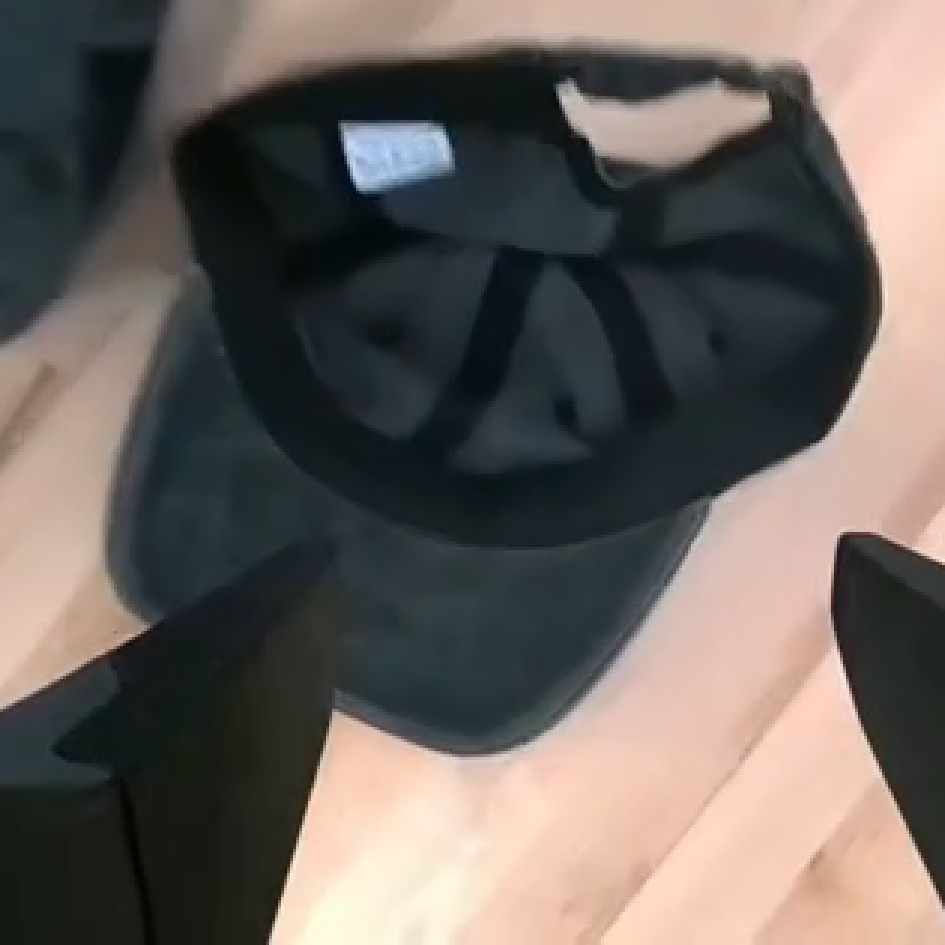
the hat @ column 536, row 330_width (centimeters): 20.4
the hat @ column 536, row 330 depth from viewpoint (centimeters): 32.7
